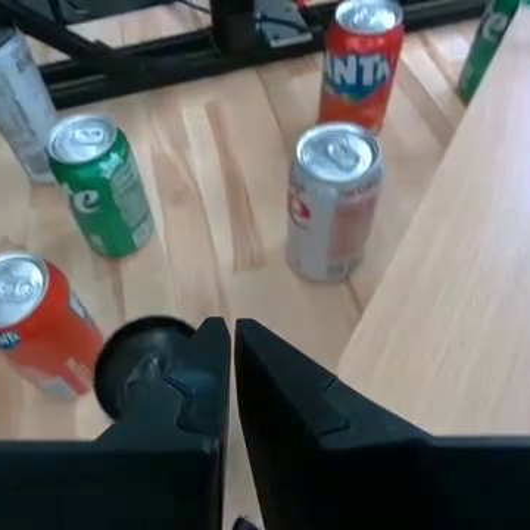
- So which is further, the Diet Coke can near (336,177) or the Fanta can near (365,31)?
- The Fanta can is further away.
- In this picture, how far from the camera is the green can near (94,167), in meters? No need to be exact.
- Around 0.35 m.
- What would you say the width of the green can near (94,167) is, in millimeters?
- Roughly 60 mm.
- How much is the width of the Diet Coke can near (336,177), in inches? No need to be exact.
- Approximately 2 in.
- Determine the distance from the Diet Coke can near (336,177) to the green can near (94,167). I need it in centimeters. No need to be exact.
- It's about 17 cm.
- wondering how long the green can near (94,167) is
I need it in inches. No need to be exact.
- I'd put the green can near (94,167) at 5 in.
